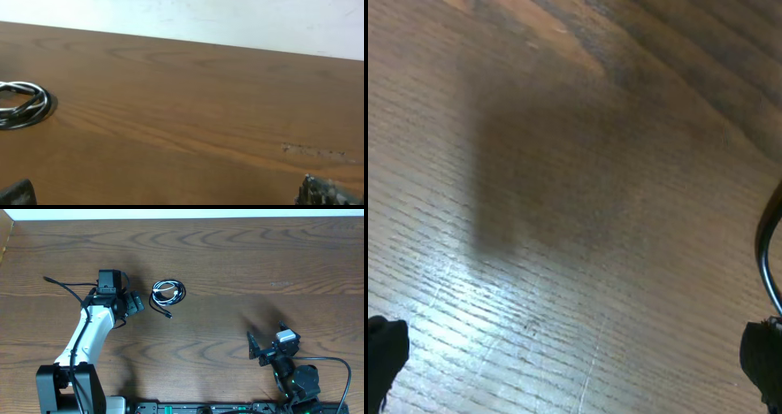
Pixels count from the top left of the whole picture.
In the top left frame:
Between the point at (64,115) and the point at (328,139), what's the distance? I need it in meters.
Around 0.357 m.

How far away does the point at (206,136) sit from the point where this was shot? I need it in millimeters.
It's about 341 mm away.

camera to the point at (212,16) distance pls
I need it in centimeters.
55.9 cm or so.

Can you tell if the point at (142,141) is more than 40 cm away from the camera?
no

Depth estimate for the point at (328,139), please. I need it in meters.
Estimated at 0.343 m.

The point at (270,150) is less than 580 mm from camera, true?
yes

